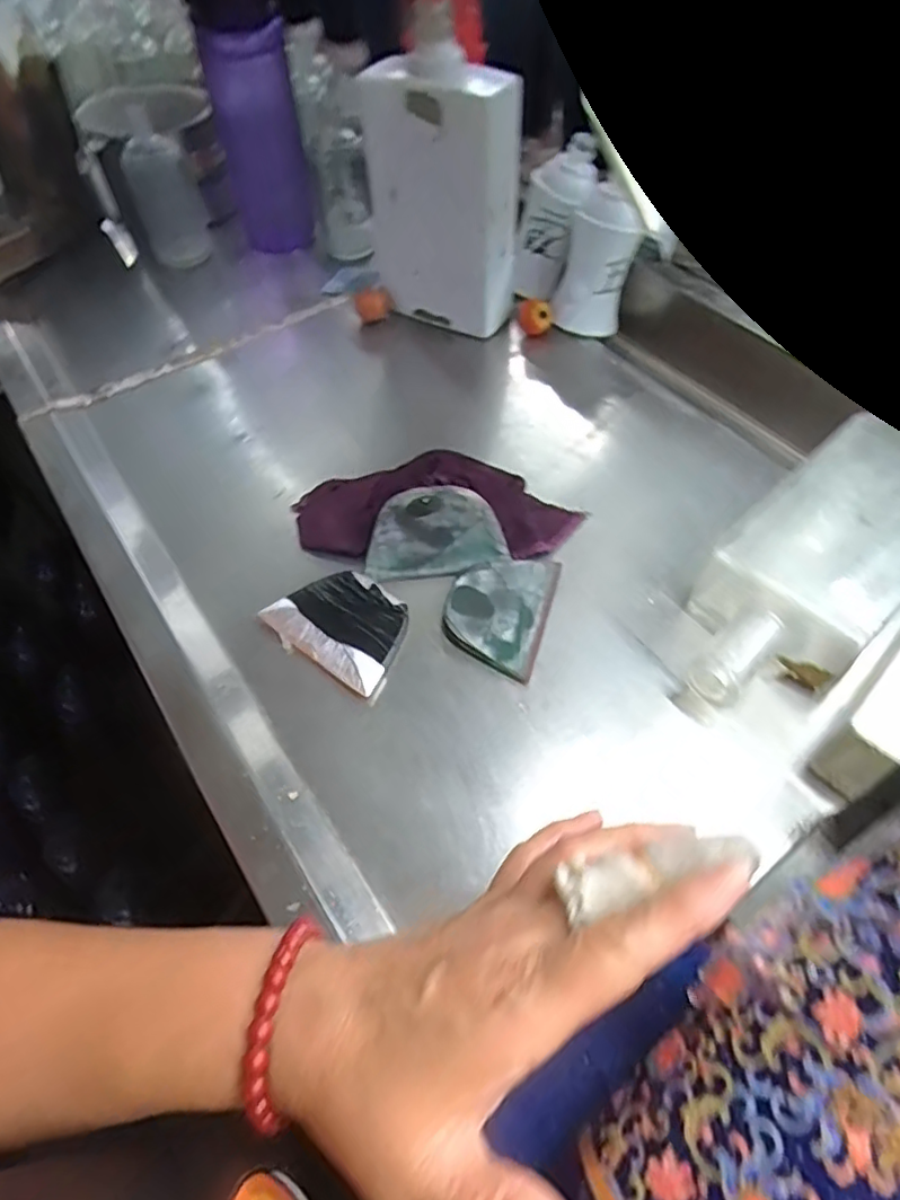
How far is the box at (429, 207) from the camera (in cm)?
52.2
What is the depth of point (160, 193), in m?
0.61
